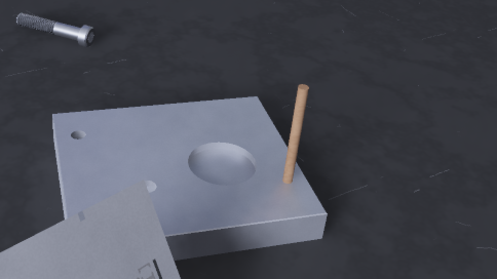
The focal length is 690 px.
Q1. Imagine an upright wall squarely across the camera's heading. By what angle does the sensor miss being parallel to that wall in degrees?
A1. 36 degrees.

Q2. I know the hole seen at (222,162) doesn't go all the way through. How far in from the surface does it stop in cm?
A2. 0.4 centimeters.

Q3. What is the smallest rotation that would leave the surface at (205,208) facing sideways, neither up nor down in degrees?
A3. 90 degrees.

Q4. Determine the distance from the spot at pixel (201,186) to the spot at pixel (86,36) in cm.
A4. 18.6 centimeters.

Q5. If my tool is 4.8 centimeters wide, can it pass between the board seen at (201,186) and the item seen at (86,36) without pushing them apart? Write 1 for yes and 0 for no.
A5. 1

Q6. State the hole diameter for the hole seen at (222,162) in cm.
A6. 3.8 centimeters.

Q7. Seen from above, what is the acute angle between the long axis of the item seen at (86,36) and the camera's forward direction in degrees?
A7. 76 degrees.

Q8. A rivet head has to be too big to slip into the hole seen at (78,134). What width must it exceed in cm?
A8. 0.8 centimeters.

